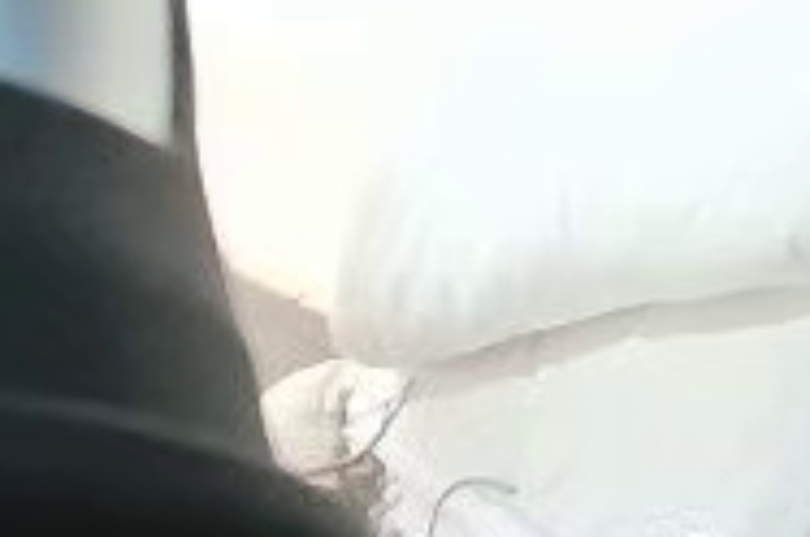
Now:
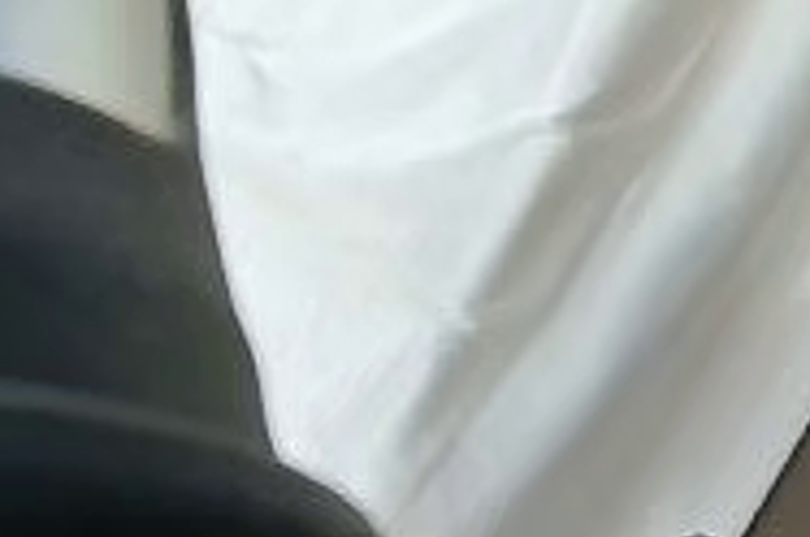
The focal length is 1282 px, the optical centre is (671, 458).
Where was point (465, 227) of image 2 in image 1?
out of view
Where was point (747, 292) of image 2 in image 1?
out of view
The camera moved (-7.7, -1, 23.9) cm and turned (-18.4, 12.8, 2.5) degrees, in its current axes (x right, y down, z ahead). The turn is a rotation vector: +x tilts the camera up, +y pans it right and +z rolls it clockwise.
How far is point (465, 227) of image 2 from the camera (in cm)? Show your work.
Match in image 1: out of view, so can't triangulate
Depth ≈ 50.2 cm
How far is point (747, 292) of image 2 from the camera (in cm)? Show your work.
Match in image 1: out of view, so can't triangulate
Depth ≈ 53.2 cm
